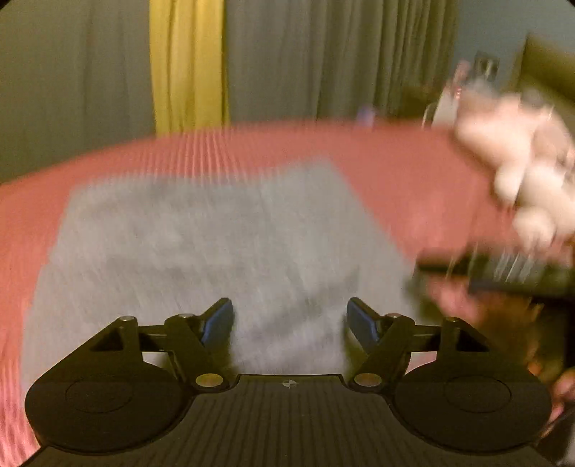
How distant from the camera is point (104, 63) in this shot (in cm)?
72.7

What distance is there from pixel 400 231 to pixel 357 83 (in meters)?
1.293

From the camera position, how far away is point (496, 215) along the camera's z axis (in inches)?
13.44

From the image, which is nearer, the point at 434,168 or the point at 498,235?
the point at 498,235

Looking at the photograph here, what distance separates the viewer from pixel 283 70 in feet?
3.521

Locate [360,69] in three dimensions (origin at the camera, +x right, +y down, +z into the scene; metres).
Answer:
(0.382, -0.917, 1.183)

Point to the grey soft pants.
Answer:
(201,252)

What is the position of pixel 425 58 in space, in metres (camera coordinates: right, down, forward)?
(0.847, -1.133, 1.217)

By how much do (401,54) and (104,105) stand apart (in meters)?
1.550

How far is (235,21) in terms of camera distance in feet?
2.745

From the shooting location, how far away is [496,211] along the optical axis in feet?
1.145

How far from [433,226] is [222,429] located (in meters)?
0.333

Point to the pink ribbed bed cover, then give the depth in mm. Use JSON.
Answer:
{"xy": [413, 169], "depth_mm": 422}

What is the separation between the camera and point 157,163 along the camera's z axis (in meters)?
0.392

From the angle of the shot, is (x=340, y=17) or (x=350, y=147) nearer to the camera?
(x=350, y=147)

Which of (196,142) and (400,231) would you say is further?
(196,142)

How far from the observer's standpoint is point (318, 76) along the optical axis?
1.151 metres

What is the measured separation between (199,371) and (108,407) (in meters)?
0.028

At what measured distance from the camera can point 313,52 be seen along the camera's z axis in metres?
1.053
